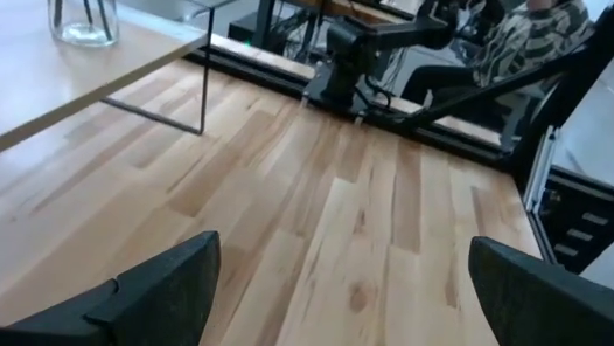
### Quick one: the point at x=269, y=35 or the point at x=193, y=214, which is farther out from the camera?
point at x=269, y=35

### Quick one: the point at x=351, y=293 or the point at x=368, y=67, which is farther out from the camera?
point at x=368, y=67

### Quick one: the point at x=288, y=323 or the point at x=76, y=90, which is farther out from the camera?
point at x=288, y=323

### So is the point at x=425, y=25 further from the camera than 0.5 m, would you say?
yes

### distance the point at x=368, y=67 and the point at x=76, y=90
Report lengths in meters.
0.500

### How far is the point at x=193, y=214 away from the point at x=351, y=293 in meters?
0.199

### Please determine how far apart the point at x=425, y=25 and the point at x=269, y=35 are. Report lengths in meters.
1.314

